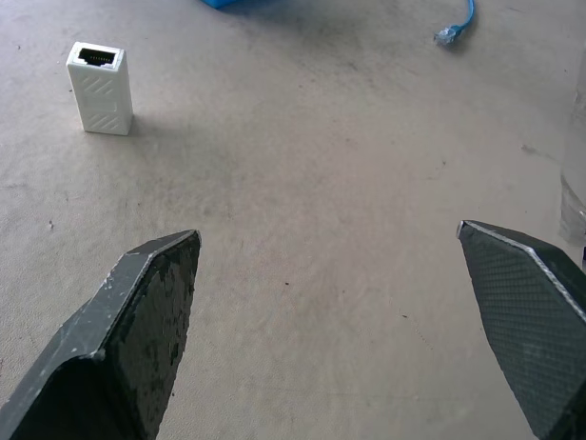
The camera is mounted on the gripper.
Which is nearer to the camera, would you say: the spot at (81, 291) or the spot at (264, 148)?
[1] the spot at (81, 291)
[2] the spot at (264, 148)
1

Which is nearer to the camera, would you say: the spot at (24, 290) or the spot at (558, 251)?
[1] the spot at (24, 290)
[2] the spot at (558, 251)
2

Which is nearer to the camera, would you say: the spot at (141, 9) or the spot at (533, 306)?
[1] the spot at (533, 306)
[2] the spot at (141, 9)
1

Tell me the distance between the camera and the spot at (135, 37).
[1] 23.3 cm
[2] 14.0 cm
1

